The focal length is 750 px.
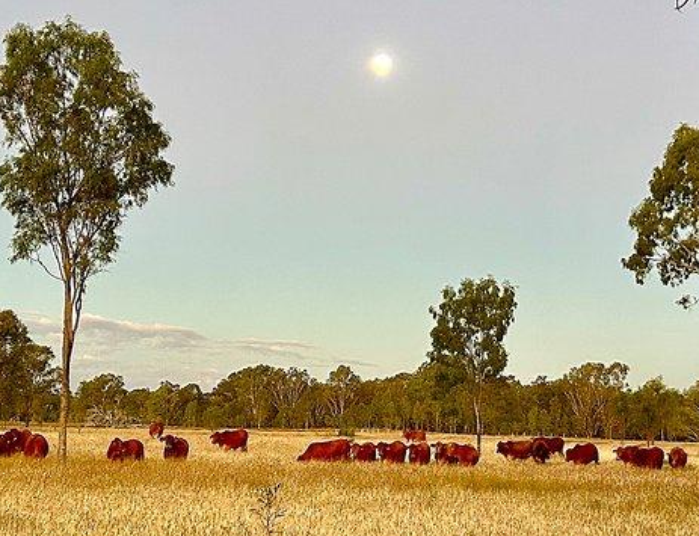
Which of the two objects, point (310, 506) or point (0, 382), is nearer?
point (310, 506)

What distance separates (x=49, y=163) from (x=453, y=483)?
15.0 meters

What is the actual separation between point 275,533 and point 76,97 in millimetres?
18764

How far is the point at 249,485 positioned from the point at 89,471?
5368 millimetres

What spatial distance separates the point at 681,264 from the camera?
31043mm

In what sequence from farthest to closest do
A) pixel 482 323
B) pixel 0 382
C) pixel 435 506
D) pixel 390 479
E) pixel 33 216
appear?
pixel 0 382
pixel 482 323
pixel 33 216
pixel 390 479
pixel 435 506

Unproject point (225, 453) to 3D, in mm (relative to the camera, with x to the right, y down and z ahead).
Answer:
(-5251, 7871, 31449)

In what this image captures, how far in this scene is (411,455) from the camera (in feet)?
90.8

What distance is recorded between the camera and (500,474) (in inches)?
812

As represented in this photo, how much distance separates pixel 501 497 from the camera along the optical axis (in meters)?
14.0

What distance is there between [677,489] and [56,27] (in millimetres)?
21440

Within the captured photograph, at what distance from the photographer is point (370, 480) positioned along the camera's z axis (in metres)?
17.7

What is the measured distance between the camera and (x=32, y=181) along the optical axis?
74.2 ft

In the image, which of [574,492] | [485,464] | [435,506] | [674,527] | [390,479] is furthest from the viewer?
[485,464]

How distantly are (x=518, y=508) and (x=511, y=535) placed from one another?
3.41m

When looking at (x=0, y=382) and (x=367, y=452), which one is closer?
(x=367, y=452)

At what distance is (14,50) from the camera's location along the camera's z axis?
2322 cm

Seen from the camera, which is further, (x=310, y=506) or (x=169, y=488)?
(x=169, y=488)

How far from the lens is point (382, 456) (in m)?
26.5

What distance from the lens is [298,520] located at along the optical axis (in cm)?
969

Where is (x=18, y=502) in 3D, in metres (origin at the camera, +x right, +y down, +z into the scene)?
(-5.03, 3.56, 11.15)

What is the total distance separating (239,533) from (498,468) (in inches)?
700

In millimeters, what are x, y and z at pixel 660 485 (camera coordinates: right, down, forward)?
(7362, 5169, 17972)
